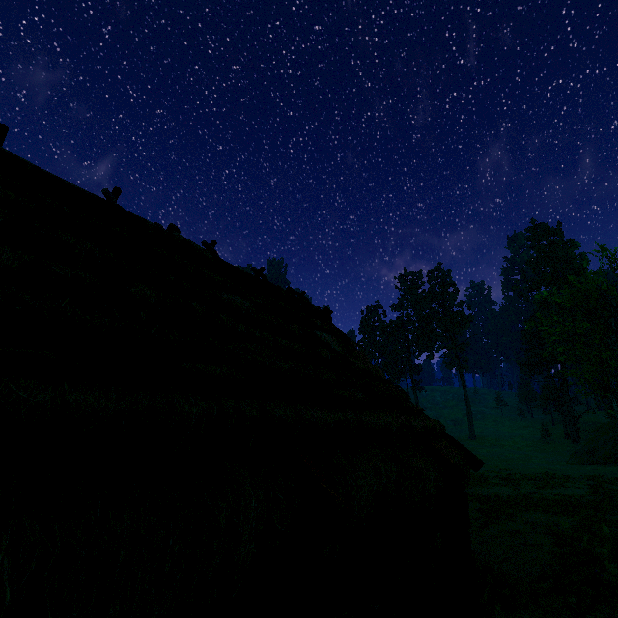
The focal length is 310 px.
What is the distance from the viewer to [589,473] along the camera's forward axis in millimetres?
28375

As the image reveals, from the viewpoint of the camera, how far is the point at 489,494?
18.0 meters

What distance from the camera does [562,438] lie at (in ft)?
188

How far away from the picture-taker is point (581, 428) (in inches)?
2456

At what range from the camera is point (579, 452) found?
3553 cm

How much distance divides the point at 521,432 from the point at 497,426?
798 cm

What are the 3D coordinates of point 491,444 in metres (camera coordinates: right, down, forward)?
(31.96, 23.70, 53.97)

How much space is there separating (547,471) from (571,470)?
105 inches

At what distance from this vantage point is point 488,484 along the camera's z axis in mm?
21453

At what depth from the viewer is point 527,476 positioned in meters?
26.0

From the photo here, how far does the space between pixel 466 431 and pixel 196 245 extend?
260ft

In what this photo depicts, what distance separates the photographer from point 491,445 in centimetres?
5338

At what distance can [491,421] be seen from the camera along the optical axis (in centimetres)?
7538

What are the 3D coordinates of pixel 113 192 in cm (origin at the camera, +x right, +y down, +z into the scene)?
(-385, -229, 609)

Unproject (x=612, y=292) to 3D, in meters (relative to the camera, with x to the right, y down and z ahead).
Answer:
(33.97, -1.89, 34.56)
